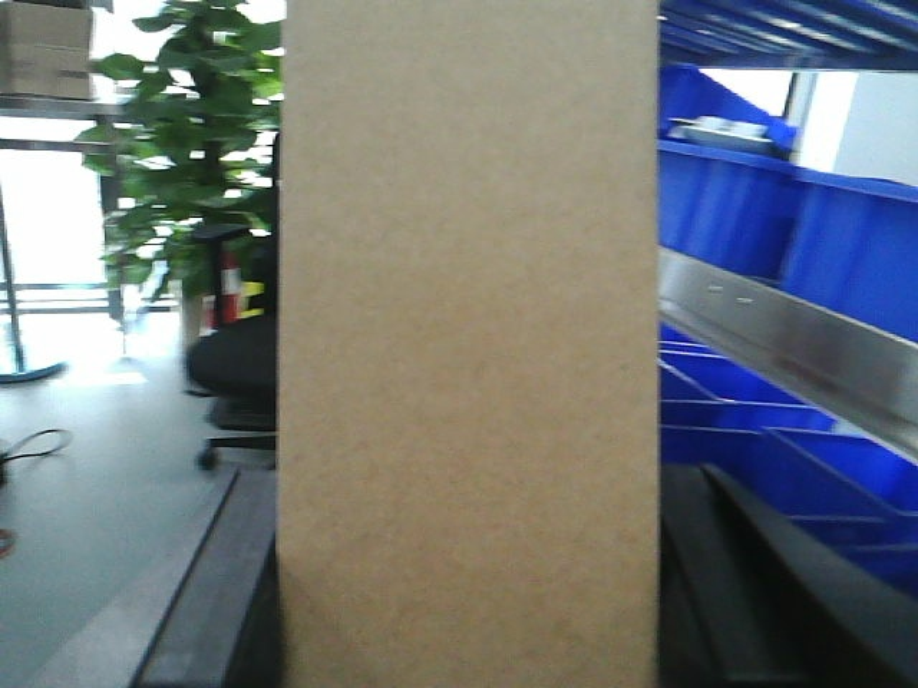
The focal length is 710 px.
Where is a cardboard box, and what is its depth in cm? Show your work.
Location: (472, 330)
Edge pixels: (280, 344), (654, 344)
Size in pixels = 654 - 280 = 374 px
True size: about 4.6 cm
Depth = focal length * true size / size in pixels = 710 * 4.6 / 374 = 8.7 cm
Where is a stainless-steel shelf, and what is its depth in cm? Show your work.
Location: (775, 337)
Edge pixels: (774, 383), (817, 307)
Size in pixels = sqrt((817 - 774)^2 + (383 - 307)^2) = 87 px
True size: about 10.8 cm
Depth = focal length * true size / size in pixels = 710 * 10.8 / 87 = 88.1 cm
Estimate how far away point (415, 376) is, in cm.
8.6
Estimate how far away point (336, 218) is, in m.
0.087
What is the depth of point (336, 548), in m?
0.086
